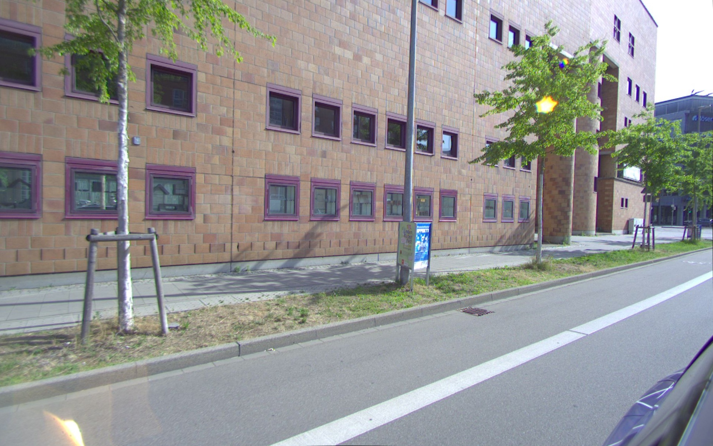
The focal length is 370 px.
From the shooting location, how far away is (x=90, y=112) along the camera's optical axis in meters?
6.43

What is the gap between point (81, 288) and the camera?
20.0 ft

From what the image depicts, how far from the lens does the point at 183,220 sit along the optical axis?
742 centimetres

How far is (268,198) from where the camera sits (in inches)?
333

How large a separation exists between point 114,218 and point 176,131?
1.95 metres

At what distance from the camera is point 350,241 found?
9855mm

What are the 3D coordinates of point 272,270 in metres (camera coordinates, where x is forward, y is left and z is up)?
(8.22, 1.78, -1.12)

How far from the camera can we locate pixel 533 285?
8.05m

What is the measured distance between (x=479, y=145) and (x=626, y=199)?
2638 centimetres

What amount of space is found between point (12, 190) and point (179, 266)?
9.39ft

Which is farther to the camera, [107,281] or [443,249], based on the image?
[443,249]

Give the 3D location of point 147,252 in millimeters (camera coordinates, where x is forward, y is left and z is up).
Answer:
(7040, 3905, -610)

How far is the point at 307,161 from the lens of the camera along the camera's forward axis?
29.6ft

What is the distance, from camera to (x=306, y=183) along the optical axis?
9.03 meters

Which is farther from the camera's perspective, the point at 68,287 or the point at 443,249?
the point at 443,249

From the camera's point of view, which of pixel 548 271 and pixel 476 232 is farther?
pixel 476 232

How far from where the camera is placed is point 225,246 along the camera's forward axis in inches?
313

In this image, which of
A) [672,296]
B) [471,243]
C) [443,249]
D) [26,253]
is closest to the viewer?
[26,253]

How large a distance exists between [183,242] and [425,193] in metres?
7.43

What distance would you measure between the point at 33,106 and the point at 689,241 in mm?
30157

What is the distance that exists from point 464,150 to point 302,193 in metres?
6.39

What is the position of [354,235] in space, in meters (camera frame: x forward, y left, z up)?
(9.93, -0.08, -0.42)

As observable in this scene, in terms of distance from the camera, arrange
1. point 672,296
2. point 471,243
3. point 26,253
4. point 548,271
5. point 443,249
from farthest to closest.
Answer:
1. point 471,243
2. point 443,249
3. point 548,271
4. point 672,296
5. point 26,253
